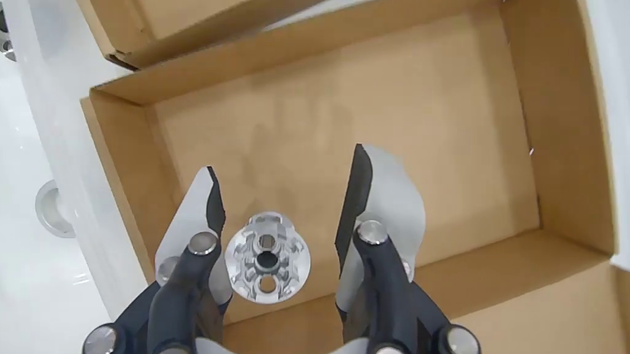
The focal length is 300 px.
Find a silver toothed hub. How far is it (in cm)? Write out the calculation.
Position in the image: (268, 259)
Edge pixels: (238, 232), (297, 291)
Size in pixels = sqrt((297 - 238)^2 + (291 - 232)^2) = 83 px
Physical size ≈ 5.5 cm
Depth = focal length * physical size / size in pixels = 300 * 5.5 / 83 = 19.9 cm
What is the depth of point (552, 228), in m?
0.23
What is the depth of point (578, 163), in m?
0.19
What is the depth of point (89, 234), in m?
0.25
